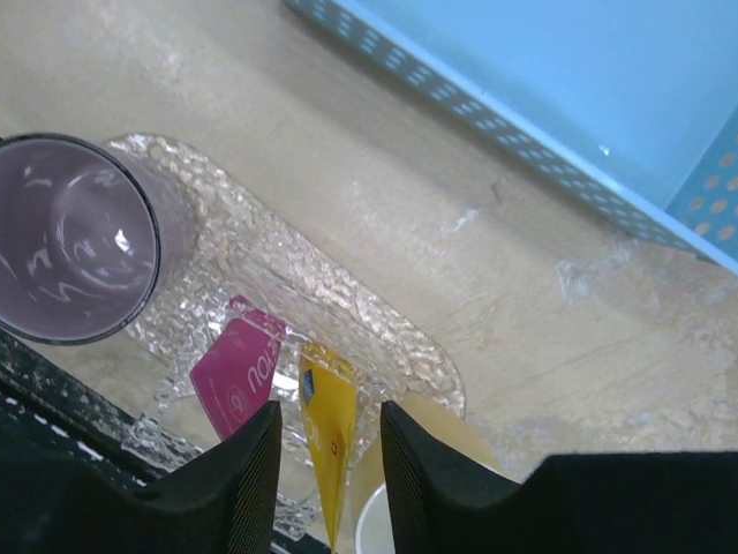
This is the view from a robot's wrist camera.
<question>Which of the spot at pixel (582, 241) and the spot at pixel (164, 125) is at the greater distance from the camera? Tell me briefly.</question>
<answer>The spot at pixel (582, 241) is deeper.</answer>
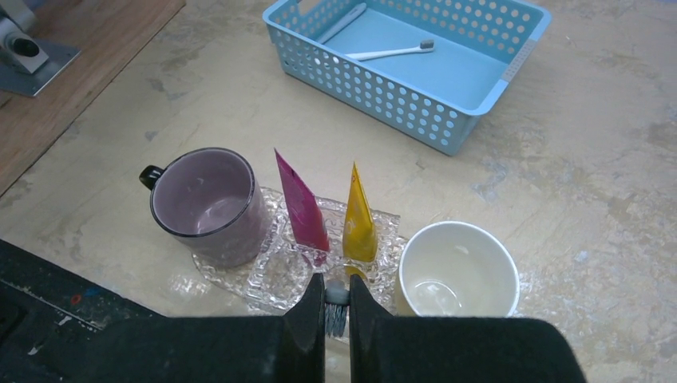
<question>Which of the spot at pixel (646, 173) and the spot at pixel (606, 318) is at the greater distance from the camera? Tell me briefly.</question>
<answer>The spot at pixel (646, 173) is deeper.</answer>
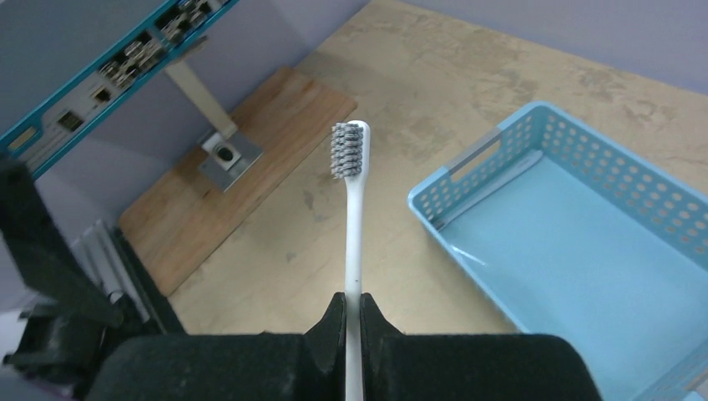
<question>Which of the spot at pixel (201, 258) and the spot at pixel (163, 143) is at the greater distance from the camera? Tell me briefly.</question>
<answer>The spot at pixel (163, 143) is deeper.</answer>
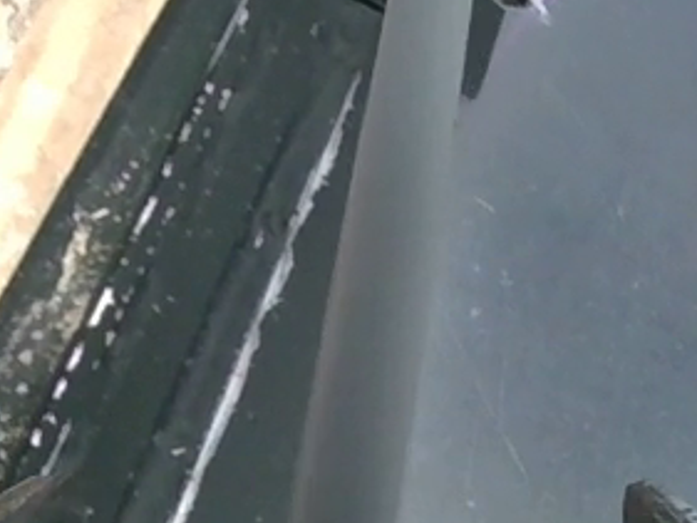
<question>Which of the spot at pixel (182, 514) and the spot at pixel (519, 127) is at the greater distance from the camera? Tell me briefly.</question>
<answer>The spot at pixel (519, 127) is deeper.</answer>
